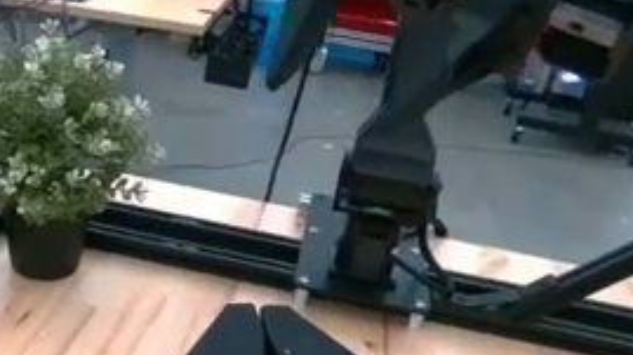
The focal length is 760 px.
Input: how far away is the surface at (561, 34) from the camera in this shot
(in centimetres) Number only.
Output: 33.7
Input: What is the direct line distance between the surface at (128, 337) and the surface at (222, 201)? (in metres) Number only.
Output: 0.286
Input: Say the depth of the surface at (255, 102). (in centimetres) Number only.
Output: 386.7
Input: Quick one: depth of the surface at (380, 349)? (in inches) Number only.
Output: 26.7
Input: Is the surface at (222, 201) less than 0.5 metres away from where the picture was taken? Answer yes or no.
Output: No
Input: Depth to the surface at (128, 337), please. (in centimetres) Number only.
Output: 61.8
